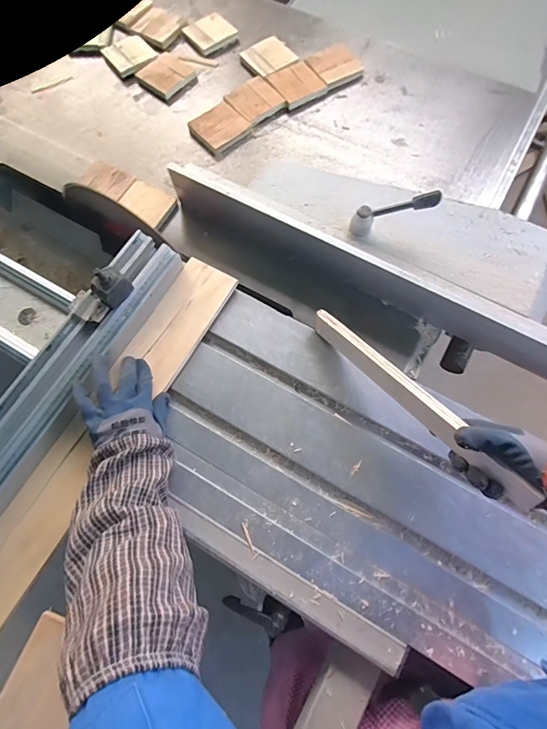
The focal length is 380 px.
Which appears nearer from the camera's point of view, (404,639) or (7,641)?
(404,639)

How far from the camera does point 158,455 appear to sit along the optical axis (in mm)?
481

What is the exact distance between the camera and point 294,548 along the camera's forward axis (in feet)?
1.647

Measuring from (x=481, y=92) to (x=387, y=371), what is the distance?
653mm

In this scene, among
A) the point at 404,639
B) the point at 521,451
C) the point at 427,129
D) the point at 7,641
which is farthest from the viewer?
the point at 427,129

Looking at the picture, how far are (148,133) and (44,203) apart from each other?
244 millimetres

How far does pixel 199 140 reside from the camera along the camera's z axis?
722 mm

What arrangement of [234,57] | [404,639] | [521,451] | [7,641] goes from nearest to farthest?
[521,451]
[404,639]
[7,641]
[234,57]

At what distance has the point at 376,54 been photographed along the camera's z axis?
2.559 feet

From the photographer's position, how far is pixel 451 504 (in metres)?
0.522

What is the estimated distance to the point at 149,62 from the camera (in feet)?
2.589

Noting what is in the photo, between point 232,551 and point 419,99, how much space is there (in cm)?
87.2

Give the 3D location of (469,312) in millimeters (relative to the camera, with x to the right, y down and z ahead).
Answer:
(272, -71, 527)

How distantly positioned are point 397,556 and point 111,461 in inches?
15.53

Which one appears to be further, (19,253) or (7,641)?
(19,253)

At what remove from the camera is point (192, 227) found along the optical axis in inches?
26.53

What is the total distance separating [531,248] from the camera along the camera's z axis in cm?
57.7

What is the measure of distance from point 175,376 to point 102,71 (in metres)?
0.700

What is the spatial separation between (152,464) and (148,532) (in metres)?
0.106

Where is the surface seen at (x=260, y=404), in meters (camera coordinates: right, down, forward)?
(-0.019, 0.060, 0.563)

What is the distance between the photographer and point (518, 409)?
4.806 ft

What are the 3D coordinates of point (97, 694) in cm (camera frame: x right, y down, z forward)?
(-11.4, 21.4, 24.7)

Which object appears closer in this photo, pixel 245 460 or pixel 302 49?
pixel 245 460
